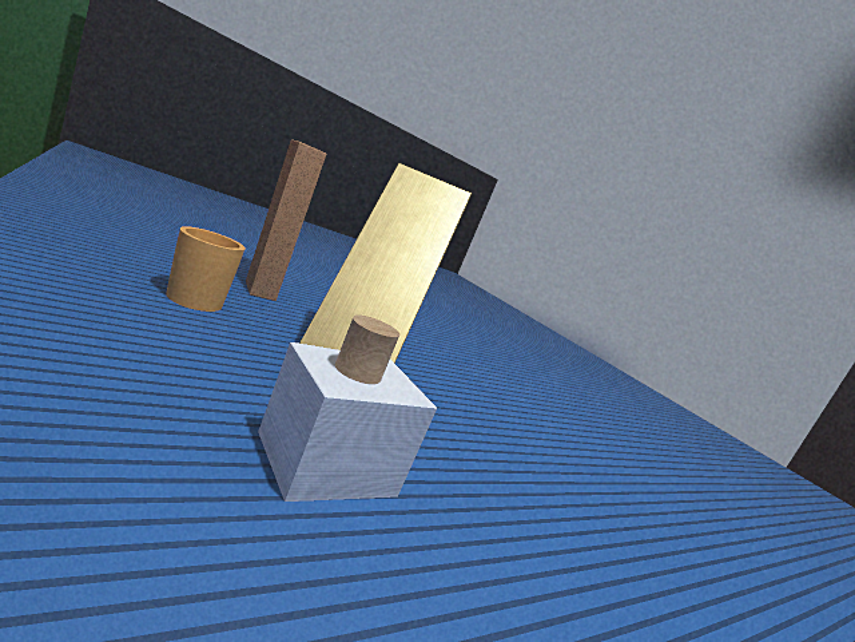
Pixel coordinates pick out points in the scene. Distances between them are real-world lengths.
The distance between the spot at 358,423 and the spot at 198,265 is 267 millimeters.
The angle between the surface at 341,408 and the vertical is 0 degrees.
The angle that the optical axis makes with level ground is 12 degrees.
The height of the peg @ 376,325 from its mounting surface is 31 millimeters.
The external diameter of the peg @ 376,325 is 29 millimeters.
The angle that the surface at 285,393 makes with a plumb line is 0 degrees.
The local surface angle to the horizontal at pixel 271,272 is 90 degrees.
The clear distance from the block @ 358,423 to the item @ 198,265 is 195 millimeters.
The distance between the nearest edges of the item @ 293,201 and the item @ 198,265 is 57 millimeters.
